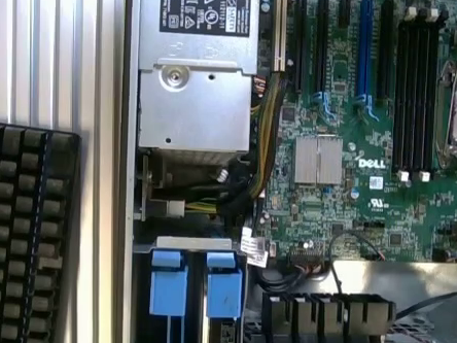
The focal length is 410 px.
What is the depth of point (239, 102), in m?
0.231
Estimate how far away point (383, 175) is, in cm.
38.9
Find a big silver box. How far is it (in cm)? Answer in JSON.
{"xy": [196, 76], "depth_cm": 22.9}
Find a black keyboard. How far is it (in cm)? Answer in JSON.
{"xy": [5, 179], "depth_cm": 36.1}
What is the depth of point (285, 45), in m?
0.369
